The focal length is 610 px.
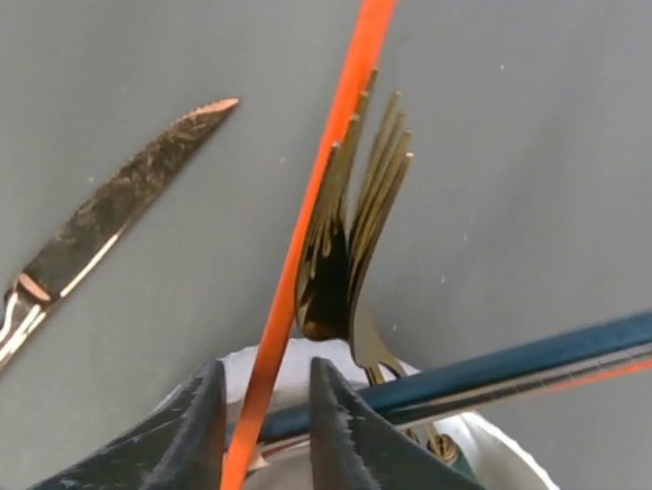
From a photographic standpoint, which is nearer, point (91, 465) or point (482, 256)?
point (91, 465)

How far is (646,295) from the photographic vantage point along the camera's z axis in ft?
0.857

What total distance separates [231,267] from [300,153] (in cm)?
5.3

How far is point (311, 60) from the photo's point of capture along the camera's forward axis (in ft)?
0.802

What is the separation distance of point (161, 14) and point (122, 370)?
140 millimetres

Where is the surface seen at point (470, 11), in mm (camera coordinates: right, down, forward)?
(56, -91, 251)

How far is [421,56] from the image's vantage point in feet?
0.818

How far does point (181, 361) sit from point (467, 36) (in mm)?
172

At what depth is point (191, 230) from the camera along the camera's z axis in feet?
0.788

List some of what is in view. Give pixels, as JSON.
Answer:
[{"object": "orange stick", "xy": [304, 222]}]

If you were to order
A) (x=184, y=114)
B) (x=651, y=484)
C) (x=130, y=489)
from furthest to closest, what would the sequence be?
(x=651, y=484) > (x=184, y=114) > (x=130, y=489)

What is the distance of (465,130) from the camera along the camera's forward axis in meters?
0.252

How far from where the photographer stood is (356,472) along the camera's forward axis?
8.0 cm

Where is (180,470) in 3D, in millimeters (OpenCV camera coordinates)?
(-19, 30, 79)

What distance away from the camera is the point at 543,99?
255 mm

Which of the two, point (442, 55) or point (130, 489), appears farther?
point (442, 55)

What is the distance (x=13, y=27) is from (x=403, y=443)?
0.223m

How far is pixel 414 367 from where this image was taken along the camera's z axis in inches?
9.80
